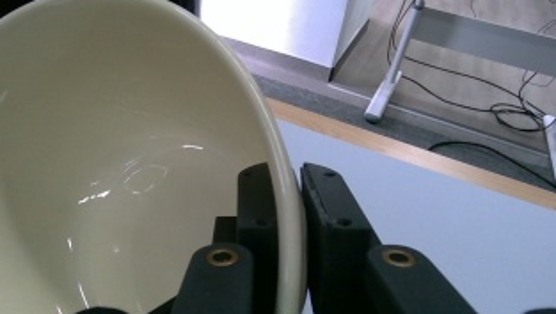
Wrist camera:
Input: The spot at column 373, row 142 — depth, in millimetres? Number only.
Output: 497
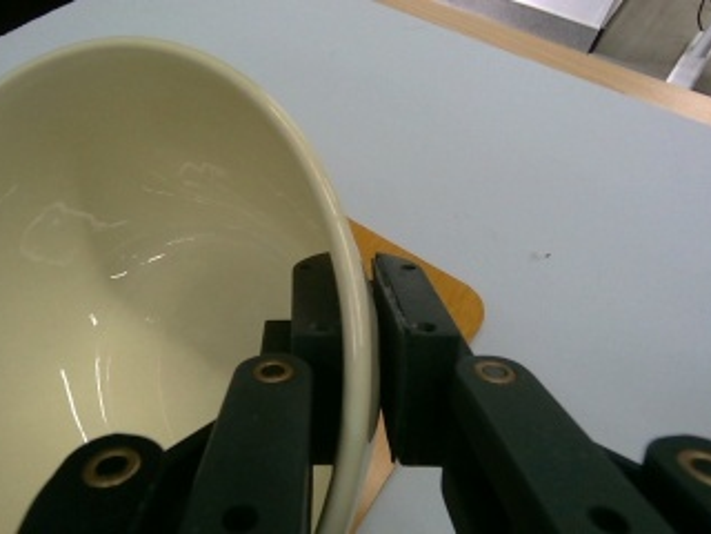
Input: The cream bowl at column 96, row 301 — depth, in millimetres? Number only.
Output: 166
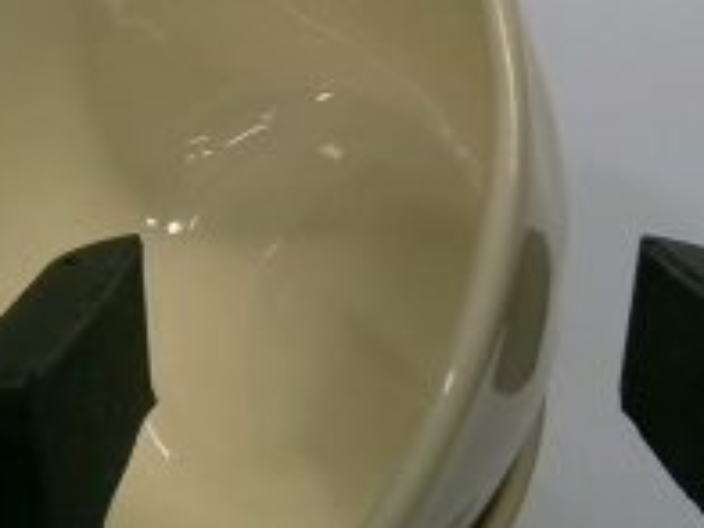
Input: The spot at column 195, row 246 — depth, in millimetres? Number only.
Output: 171
